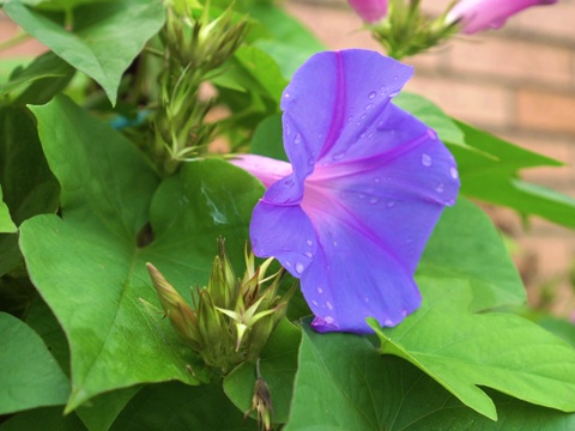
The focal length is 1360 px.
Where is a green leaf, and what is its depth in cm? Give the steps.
Pixel: (123, 246)
Edges: (121, 387), (126, 140)
Size in the image = √((126 − 121)² + (387 − 140)²) = 247 px
Physical size ≈ 6.8 cm
Depth = focal length × physical size ÷ size in the image = 1360 × 6.8 ÷ 247 = 37.4 cm
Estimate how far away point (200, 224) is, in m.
0.394
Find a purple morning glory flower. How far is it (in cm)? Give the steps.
Pixel: (351, 190)
Edges: (351, 52), (356, 332)
Size in the image = √((356 − 351)² + (332 − 52)²) = 280 px
Physical size ≈ 8.0 cm
Depth = focal length × physical size ÷ size in the image = 1360 × 8.0 ÷ 280 = 38.9 cm
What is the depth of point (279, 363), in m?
0.358
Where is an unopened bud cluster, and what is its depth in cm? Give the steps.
Pixel: (227, 310)
Edges: (168, 319), (286, 303)
Size in the image = √((286 − 168)² + (319 − 303)²) = 119 px
Physical size ≈ 3.0 cm
Depth = focal length × physical size ÷ size in the image = 1360 × 3.0 ÷ 119 = 34.3 cm
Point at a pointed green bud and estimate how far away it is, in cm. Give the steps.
Pixel: (175, 308)
Edges: (147, 262), (199, 346)
Size in the image = √((199 − 147)² + (346 − 262)²) = 99 px
Physical size ≈ 2.5 cm
Depth = focal length × physical size ÷ size in the image = 1360 × 2.5 ÷ 99 = 34.3 cm
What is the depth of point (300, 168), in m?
0.364
